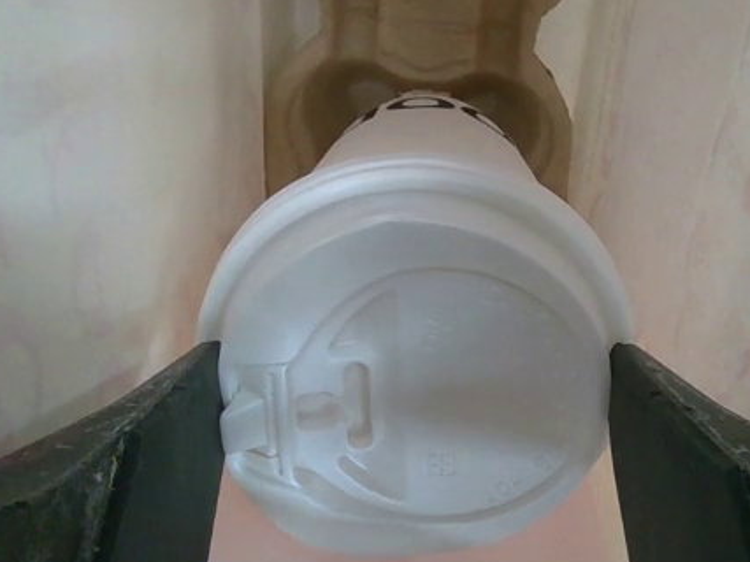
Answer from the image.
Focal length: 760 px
Query: How much jaw opening does the white lid at pixel <413, 313> require?
Result: ~7.3 centimetres
